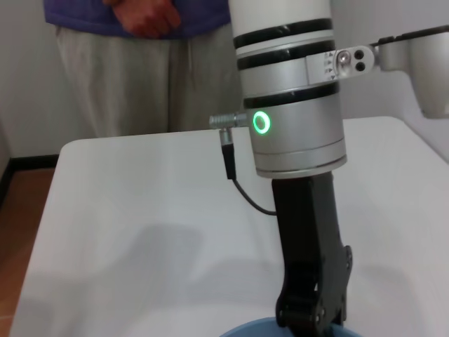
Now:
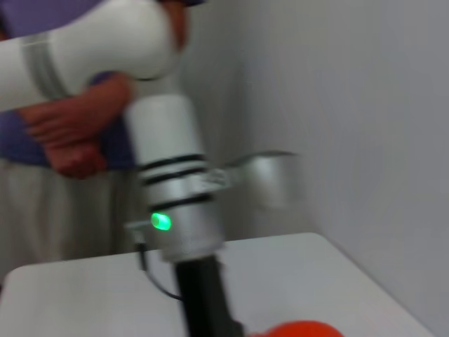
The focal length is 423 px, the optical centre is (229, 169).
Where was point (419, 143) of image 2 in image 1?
out of view
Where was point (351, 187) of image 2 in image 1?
out of view
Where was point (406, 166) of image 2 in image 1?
out of view
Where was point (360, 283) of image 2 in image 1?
out of view
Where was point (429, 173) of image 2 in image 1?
out of view
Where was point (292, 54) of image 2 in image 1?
out of view
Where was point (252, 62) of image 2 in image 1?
out of view
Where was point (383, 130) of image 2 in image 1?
out of view
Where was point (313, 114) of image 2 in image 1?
out of view
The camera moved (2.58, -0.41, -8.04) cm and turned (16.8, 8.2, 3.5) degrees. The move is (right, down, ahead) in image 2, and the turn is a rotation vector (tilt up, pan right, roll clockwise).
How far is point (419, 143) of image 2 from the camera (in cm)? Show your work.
In image 1: out of view, so can't triangulate
Depth by eye ≈ 56.1 cm
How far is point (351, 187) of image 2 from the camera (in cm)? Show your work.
In image 1: out of view, so can't triangulate
Depth by eye ≈ 70.9 cm
